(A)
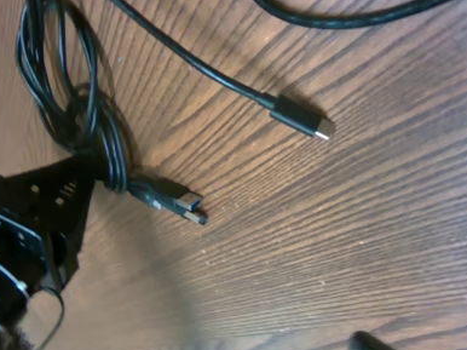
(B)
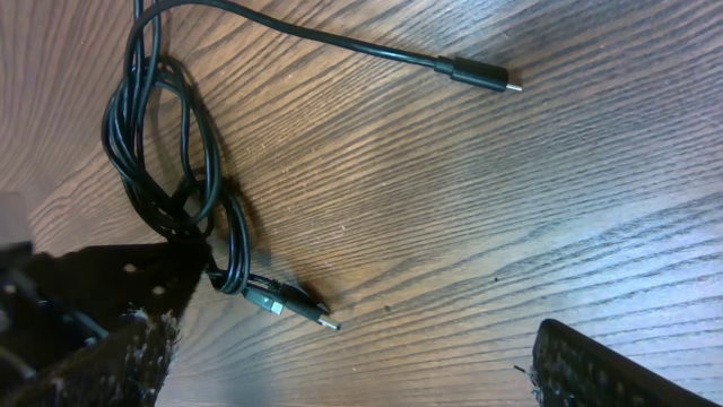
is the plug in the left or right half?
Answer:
right
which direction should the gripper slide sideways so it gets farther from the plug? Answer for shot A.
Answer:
right
